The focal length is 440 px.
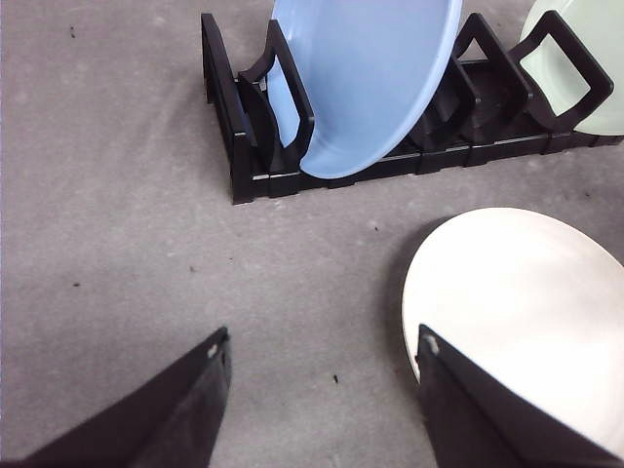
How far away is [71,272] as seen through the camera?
11.73 inches

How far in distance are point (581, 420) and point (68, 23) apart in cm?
53.6

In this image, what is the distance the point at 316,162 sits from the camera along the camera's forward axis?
0.343 m

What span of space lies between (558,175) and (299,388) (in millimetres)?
321

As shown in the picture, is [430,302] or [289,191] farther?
[289,191]

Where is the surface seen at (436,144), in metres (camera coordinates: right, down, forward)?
(0.097, -0.077, 0.383)

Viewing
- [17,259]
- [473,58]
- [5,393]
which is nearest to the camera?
[5,393]

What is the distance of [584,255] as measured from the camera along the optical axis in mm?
363

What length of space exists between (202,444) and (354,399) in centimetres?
20.7

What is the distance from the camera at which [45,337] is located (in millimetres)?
275

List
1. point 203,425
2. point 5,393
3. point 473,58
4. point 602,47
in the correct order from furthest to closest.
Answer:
point 473,58, point 602,47, point 5,393, point 203,425

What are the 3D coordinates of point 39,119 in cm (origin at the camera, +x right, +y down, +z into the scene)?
(-22.6, -9.0, 35.3)

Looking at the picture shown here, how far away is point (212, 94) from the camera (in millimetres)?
385

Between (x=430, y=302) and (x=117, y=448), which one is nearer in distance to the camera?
(x=117, y=448)

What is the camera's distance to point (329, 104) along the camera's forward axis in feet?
1.177

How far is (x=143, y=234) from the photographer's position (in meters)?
0.321

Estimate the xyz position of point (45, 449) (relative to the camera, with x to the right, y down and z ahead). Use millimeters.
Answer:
(-44, 34, 70)

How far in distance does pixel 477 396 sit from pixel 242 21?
18.11 inches

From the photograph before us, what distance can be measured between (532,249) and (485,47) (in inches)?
7.30

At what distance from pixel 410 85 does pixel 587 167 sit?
27.3 centimetres

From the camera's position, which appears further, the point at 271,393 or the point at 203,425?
the point at 271,393

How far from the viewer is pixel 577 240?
36.5 centimetres

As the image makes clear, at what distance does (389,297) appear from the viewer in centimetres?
33.3
